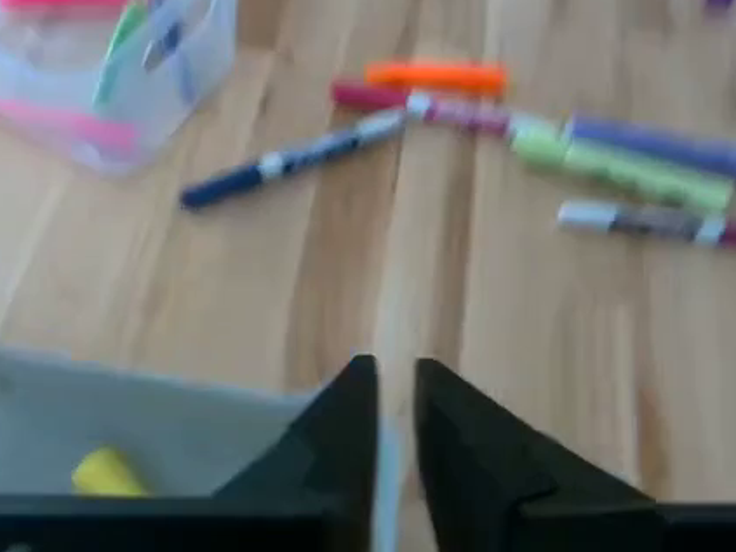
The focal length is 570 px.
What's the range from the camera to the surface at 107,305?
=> Its depth is about 27.3 cm.
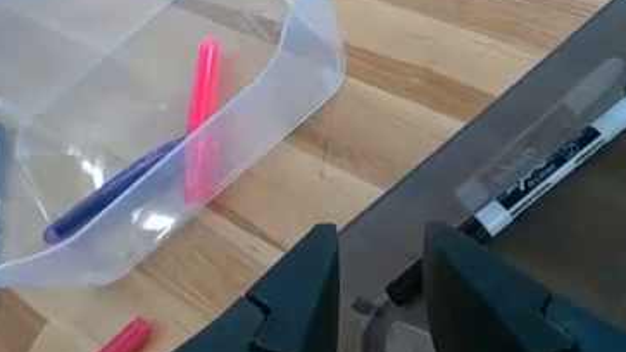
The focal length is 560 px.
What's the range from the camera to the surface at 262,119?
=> Its depth is about 25.2 cm.
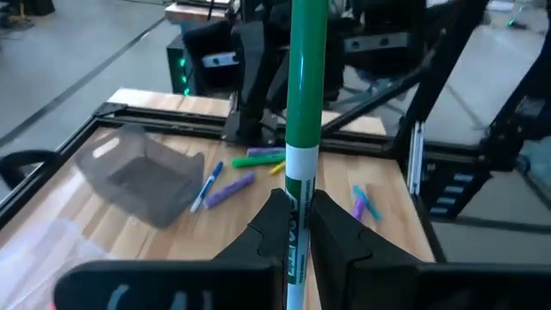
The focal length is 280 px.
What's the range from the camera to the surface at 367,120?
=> Its depth is about 79.1 cm.
